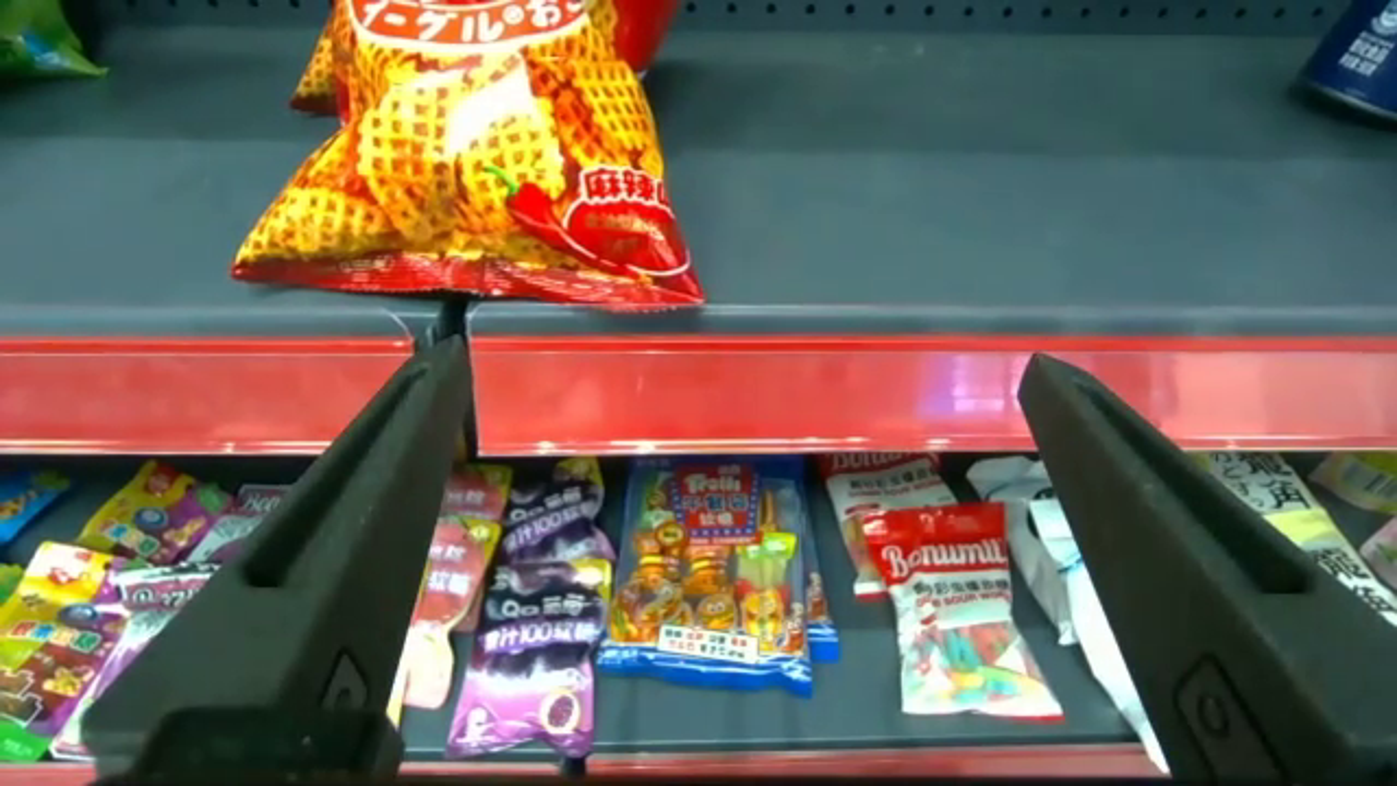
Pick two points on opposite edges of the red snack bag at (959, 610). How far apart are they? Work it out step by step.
Real size ≈ 16.7 cm
Edges: (937, 506), (982, 713)
Size in pixels = √((982 − 937)² + (713 − 506)²) = 212 px
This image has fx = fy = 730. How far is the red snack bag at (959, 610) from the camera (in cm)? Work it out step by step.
Depth = focal length × real size / size in pixels = 730 × 16.7 / 212 = 57.5 cm
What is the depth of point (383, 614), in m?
0.087
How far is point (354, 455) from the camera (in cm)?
9.4
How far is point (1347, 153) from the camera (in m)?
0.350
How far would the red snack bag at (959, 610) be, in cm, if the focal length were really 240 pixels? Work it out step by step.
Depth = focal length × real size / size in pixels = 240 × 16.7 / 212 = 18.9 cm
